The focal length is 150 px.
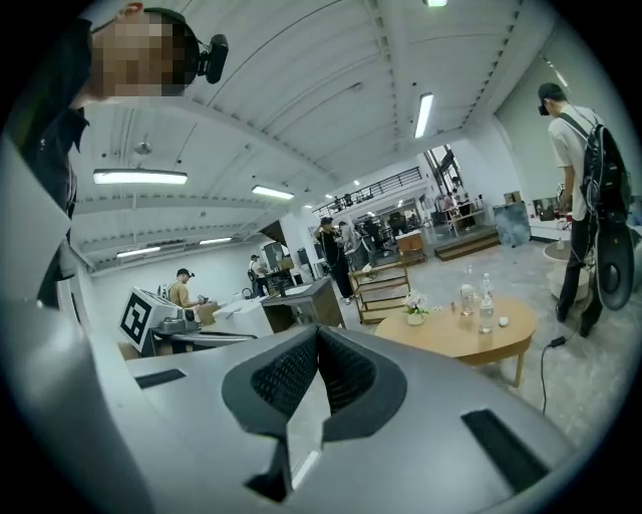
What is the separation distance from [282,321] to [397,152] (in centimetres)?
442.0

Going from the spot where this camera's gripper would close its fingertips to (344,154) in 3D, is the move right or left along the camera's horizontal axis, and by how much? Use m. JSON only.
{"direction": "right", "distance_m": 0.505}

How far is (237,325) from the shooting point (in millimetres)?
2423

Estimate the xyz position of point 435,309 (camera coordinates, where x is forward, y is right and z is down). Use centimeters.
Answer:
(89.3, 81.9, 40.7)

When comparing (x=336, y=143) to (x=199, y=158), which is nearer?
(x=199, y=158)

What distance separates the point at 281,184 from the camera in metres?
3.301

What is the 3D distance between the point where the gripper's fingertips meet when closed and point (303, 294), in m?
1.440

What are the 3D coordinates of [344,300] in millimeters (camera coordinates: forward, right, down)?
(2834, 456, 928)

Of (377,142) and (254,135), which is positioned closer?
(254,135)

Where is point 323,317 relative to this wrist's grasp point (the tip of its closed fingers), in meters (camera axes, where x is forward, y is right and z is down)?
(1.373, 0.033, 0.613)

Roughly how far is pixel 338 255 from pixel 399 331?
6.393 ft

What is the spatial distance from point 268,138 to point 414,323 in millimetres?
2629

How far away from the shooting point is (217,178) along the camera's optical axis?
2.181 metres

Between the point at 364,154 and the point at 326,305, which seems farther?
the point at 364,154

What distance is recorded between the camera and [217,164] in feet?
6.110

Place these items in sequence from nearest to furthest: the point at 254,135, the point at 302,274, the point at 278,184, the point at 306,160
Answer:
the point at 254,135
the point at 306,160
the point at 278,184
the point at 302,274

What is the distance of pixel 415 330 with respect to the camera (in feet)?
2.619

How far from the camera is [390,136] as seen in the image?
8.271 ft

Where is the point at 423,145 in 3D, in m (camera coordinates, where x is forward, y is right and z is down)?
(2.839, 2.528, -2.646)

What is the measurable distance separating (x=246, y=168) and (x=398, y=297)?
10.297ft

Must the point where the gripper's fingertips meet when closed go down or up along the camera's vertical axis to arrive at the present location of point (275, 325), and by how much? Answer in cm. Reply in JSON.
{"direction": "down", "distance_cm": 87.9}

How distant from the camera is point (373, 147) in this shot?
283.6cm

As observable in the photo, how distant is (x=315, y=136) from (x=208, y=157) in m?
1.662

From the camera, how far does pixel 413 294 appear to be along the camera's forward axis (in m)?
0.914

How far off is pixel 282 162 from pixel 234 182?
1.002 m

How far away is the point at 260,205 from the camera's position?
12.594ft

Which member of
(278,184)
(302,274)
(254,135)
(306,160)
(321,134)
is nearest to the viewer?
(254,135)
